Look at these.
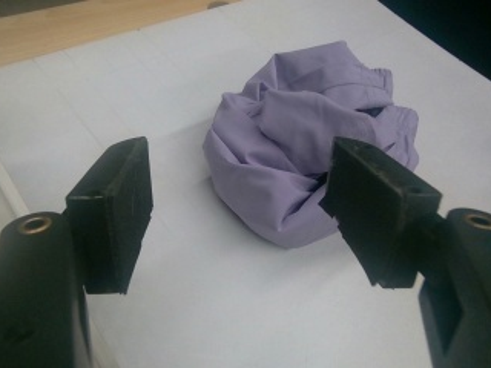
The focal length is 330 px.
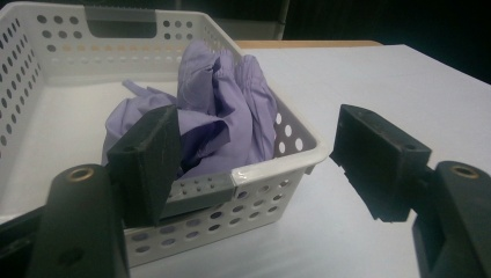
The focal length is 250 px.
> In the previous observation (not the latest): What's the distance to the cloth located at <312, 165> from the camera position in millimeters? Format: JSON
{"estimate_mm": 242}
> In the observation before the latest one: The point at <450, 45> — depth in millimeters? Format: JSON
{"estimate_mm": 622}
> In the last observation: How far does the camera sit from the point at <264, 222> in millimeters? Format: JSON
{"estimate_mm": 193}
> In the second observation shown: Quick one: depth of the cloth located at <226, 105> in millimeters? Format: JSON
{"estimate_mm": 165}
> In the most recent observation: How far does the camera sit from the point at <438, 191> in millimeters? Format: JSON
{"estimate_mm": 66}
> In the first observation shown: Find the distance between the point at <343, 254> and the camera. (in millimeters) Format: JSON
{"estimate_mm": 284}
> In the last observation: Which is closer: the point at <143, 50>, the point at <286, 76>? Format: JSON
{"estimate": "point at <143, 50>"}
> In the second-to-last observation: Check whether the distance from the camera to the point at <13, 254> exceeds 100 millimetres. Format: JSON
{"estimate": false}
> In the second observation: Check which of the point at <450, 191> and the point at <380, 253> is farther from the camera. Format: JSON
{"estimate": "point at <380, 253>"}
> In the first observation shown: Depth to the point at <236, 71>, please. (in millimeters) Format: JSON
{"estimate_mm": 378}
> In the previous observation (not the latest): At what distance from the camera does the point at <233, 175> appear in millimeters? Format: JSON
{"estimate_mm": 236}
